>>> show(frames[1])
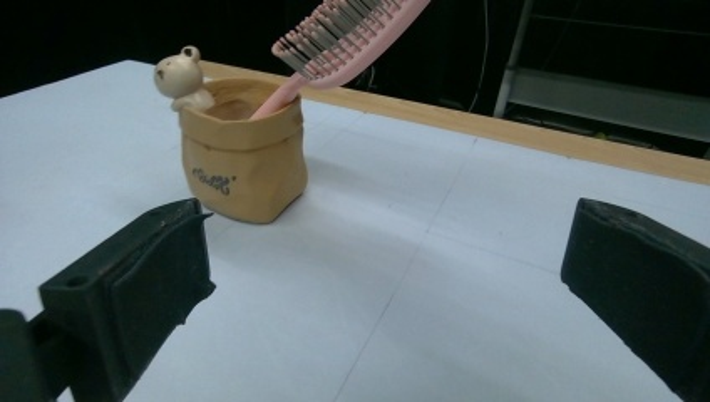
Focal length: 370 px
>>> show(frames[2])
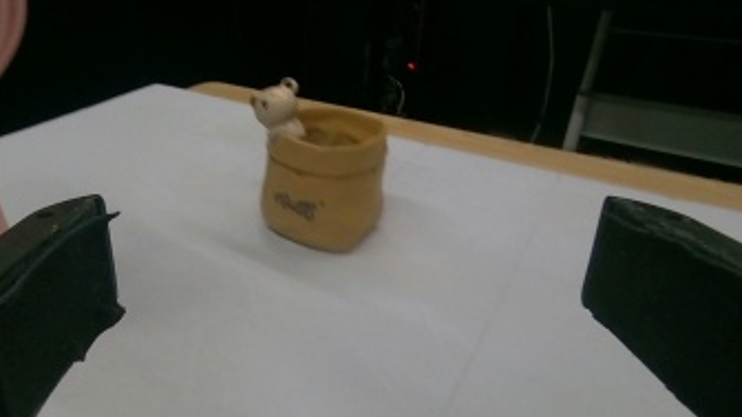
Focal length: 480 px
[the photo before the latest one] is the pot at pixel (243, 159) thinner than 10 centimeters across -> Yes
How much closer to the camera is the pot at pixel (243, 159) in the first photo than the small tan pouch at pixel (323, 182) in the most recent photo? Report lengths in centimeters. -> 7.7 centimeters
